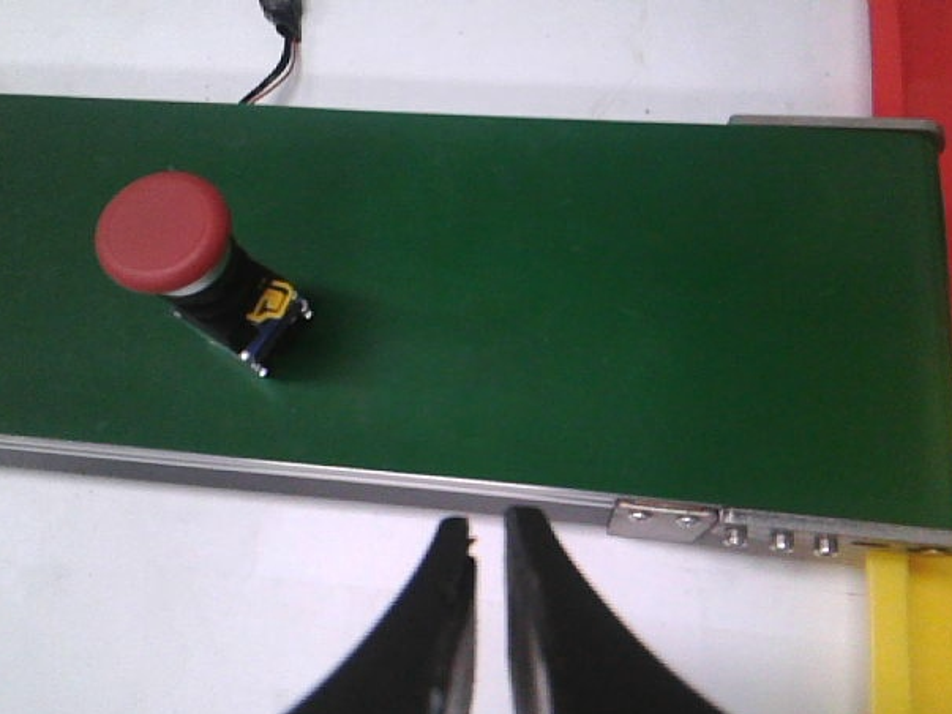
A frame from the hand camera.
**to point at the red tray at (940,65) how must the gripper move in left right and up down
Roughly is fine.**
right: 22 cm / up: 7 cm

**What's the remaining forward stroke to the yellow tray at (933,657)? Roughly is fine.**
14 cm

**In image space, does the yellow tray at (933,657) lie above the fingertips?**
no

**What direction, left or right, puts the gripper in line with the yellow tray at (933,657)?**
right

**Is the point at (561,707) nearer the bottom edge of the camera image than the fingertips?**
yes

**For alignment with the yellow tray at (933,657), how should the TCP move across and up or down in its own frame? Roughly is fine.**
right: 16 cm / down: 14 cm

